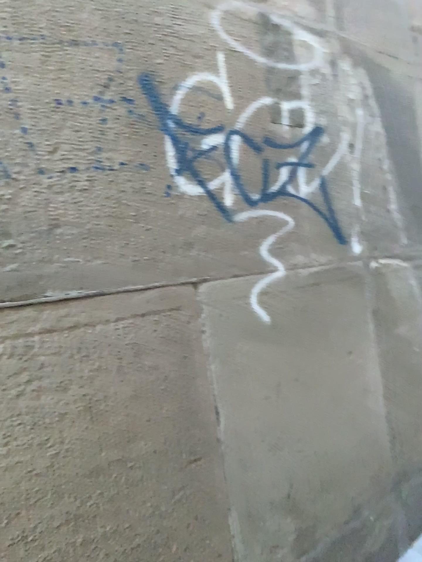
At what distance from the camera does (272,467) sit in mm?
1455

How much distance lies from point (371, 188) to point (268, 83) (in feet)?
2.12

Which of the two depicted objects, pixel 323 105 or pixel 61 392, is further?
pixel 323 105

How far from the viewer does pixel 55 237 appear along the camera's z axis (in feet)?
3.50

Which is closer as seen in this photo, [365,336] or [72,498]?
[72,498]

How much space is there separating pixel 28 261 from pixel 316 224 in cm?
105

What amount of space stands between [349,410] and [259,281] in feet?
2.10

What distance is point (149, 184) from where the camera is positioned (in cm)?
125

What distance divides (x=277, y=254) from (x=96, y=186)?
647 millimetres

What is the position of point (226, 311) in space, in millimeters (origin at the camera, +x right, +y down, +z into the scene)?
(48, 109, 1379)

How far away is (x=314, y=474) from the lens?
158 cm

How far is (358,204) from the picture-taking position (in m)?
1.90

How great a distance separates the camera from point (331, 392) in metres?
1.66

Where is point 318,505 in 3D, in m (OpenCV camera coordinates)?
(0.36, 0.76, 1.55)

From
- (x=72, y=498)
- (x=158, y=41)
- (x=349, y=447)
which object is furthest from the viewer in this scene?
(x=349, y=447)

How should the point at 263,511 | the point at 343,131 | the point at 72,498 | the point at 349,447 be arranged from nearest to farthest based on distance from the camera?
the point at 72,498 < the point at 263,511 < the point at 349,447 < the point at 343,131

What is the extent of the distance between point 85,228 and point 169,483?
674 millimetres

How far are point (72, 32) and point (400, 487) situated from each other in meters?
1.87

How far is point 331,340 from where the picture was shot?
1.68 meters

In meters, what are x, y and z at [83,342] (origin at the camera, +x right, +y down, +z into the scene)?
(-0.29, 0.16, 1.09)

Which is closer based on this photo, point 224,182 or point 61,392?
point 61,392

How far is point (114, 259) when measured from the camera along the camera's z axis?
45.5 inches

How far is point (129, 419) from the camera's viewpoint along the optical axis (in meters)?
1.13
